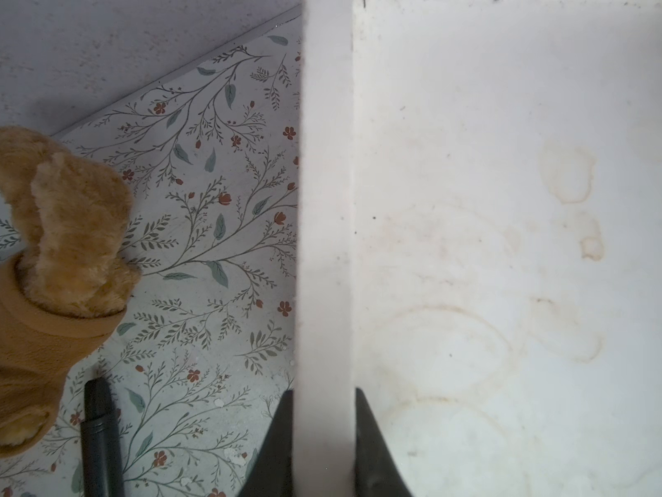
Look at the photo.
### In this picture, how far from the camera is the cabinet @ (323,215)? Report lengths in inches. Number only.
2.9

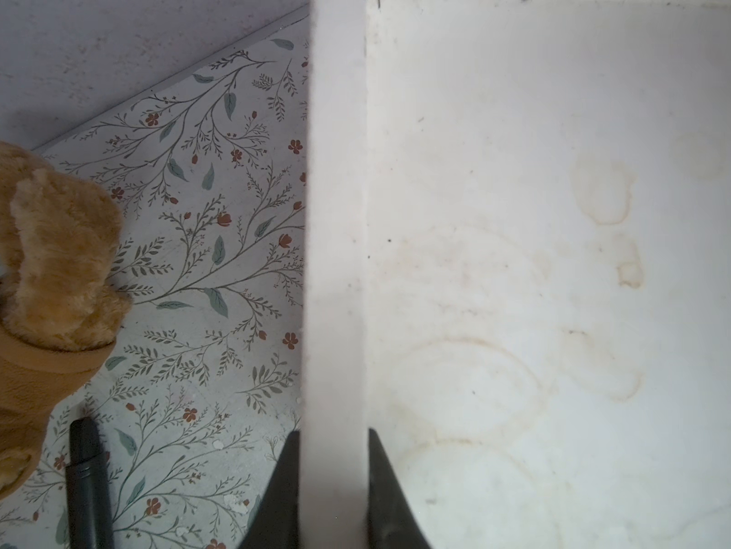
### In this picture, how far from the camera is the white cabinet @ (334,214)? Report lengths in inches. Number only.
2.9

